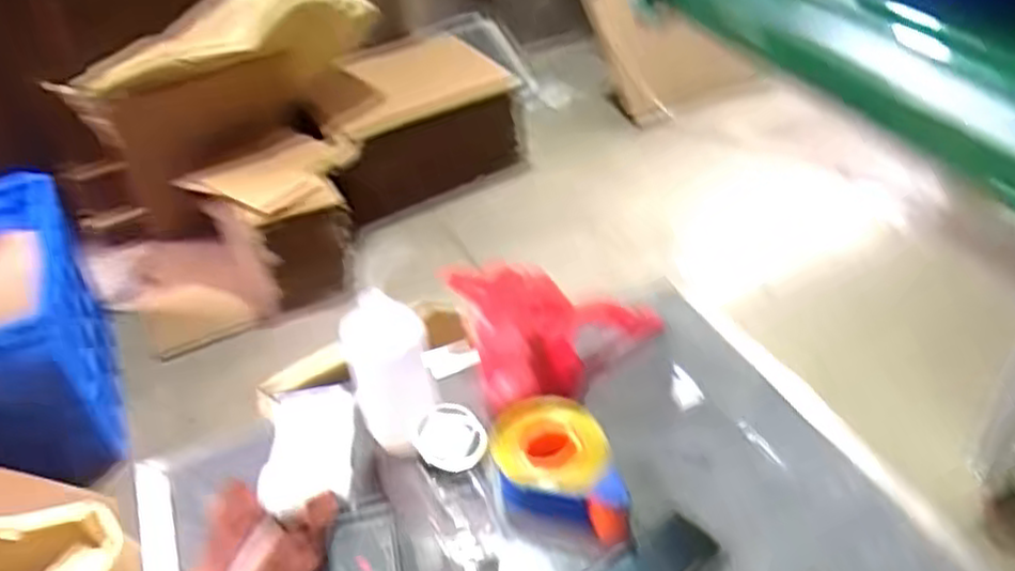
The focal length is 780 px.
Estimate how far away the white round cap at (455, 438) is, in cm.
78.2
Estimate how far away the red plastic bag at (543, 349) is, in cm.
104.5
